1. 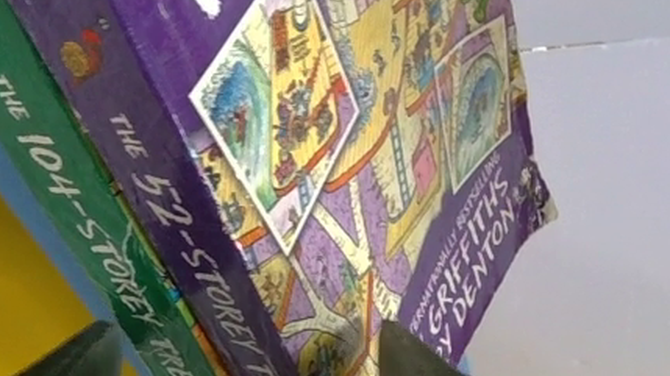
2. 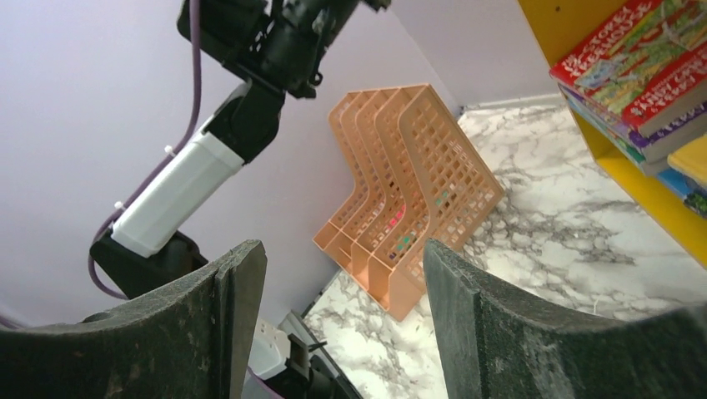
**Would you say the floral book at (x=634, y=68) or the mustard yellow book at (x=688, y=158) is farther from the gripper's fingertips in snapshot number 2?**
the floral book

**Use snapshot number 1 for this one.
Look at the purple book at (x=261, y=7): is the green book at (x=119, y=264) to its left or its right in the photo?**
left

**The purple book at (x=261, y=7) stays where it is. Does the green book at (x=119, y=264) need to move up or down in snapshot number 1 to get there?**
up

